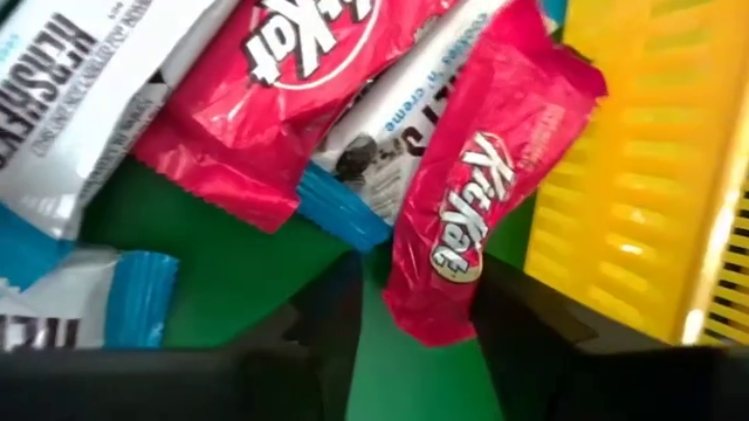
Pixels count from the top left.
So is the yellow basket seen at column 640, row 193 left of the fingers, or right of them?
The answer is right.
